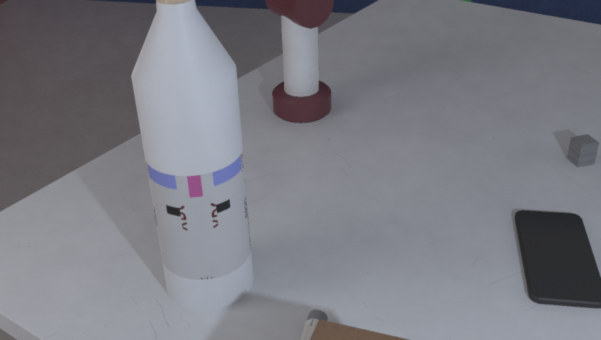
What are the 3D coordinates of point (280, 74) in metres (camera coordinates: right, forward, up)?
(-0.033, 1.147, 0.156)

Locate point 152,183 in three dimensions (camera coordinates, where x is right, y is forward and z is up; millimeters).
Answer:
(-132, 622, -12)

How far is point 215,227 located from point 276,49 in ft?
8.23

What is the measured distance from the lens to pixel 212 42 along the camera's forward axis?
0.57m

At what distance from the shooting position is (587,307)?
2.180ft

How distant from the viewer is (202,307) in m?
0.68

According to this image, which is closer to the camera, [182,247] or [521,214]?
[182,247]

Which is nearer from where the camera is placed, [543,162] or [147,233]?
[147,233]

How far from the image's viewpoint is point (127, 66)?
295.5 cm

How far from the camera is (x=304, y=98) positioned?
3.250ft

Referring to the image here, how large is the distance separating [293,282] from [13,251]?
313 mm

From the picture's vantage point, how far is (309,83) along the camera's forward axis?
3.237 ft

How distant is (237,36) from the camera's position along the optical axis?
10.569 ft

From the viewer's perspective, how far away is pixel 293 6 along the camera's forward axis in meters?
0.90

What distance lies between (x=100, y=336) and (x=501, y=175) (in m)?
0.51

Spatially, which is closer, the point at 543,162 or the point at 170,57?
the point at 170,57

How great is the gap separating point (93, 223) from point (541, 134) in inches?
23.48
